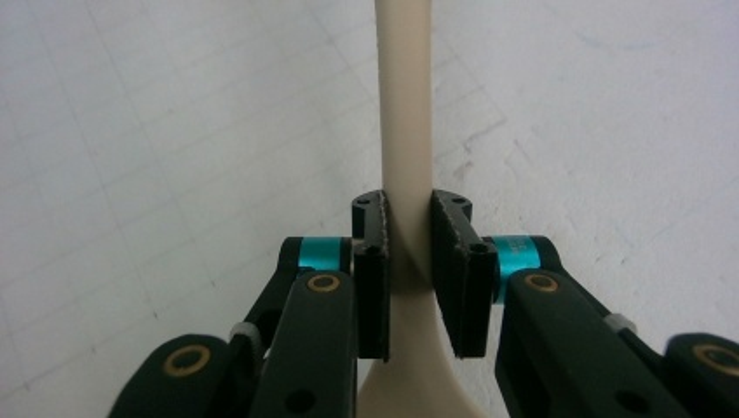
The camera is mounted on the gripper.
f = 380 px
**Question:** Checking: how far is the point at (128, 209) from my camera right now?
**Answer:** 15.6 centimetres

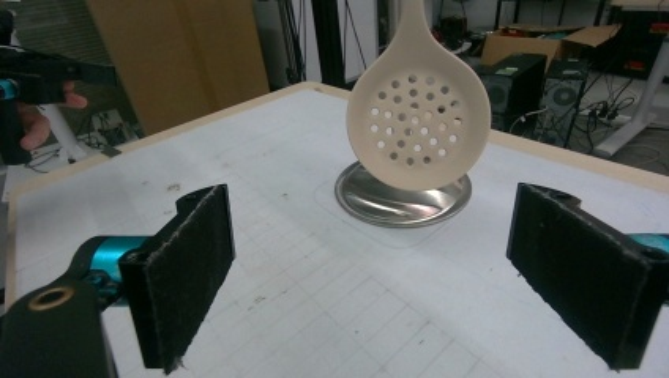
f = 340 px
**Question:** Checking: how far is the point at (560, 276) from my camera right now?
**Answer:** 8.0 centimetres

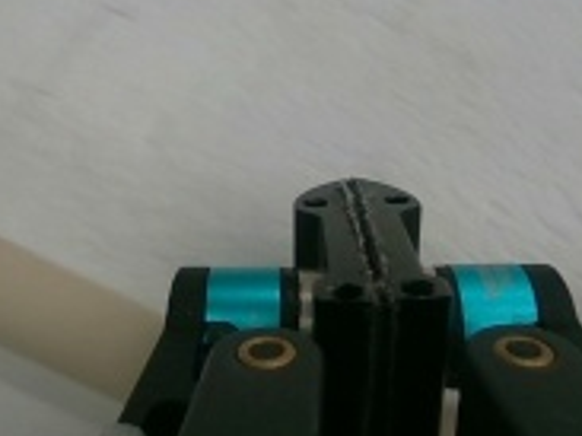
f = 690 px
**Question:** Checking: how far is the point at (90, 195) from my camera right now?
**Answer:** 11.9 centimetres

